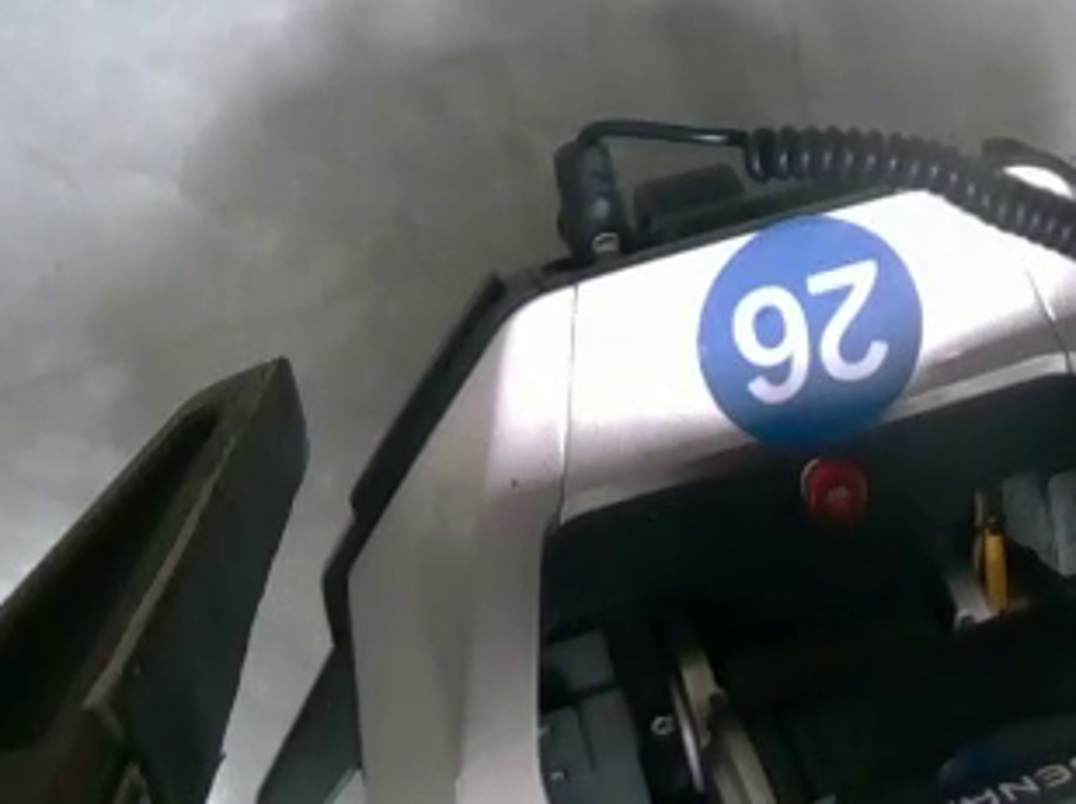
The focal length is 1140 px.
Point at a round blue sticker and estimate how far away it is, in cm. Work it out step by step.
Pixel: (809, 321)
Edge pixels: (728, 415), (891, 252)
Apparent size = sqrt((891 - 728)^2 + (415 - 252)^2) = 231 px
Real size ≈ 9.7 cm
Depth = focal length * real size / apparent size = 1140 * 9.7 / 231 = 47.9 cm
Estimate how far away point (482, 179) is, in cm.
66.8
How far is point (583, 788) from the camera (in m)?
0.565
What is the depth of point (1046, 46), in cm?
71.2
